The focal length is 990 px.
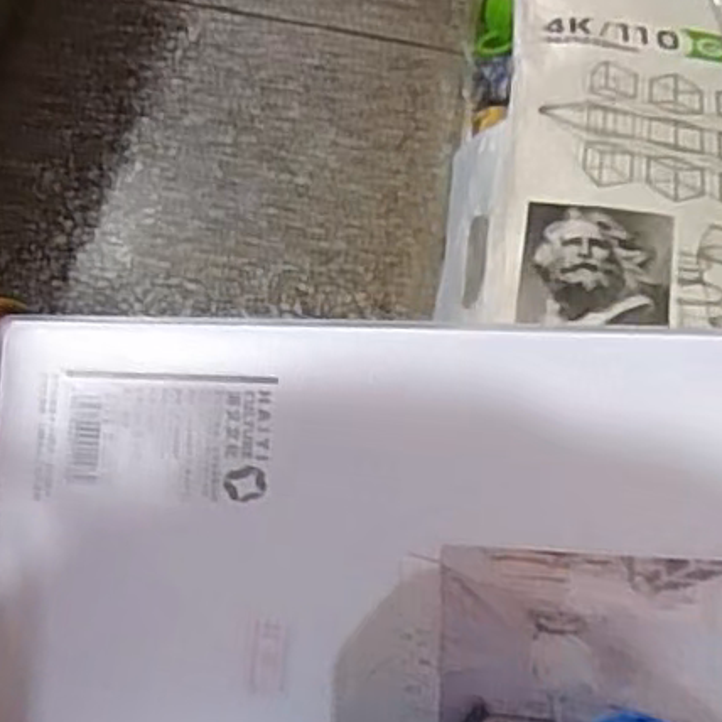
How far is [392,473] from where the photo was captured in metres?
0.28

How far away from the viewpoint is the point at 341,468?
0.28 m

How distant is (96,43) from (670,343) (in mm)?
1270

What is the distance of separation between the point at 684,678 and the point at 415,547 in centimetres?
7.3

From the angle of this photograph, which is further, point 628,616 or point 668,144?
point 668,144

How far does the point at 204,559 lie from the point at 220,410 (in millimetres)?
42

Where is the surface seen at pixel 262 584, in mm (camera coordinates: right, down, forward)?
(-28, 62, 277)

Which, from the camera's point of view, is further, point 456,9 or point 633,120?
point 456,9

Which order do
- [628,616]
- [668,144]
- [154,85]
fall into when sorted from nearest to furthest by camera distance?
1. [628,616]
2. [668,144]
3. [154,85]

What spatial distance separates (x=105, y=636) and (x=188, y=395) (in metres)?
0.07

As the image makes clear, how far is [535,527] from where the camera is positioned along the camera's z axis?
0.27m

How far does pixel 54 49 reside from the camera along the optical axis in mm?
1352

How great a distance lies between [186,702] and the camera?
0.928ft

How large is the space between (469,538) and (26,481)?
0.13 m

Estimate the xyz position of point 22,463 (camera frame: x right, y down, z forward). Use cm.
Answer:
(-10.1, 3.1, 28.7)

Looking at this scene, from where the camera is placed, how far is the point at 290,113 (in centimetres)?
138.0

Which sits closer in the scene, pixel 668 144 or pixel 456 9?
pixel 668 144

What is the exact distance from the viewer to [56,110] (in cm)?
131.7

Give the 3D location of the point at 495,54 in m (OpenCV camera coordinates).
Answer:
(0.148, -0.347, 1.123)

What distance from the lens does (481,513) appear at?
27.3 cm

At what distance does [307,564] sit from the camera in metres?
0.28

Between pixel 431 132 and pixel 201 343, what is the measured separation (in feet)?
3.76

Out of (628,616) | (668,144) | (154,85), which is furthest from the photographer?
(154,85)
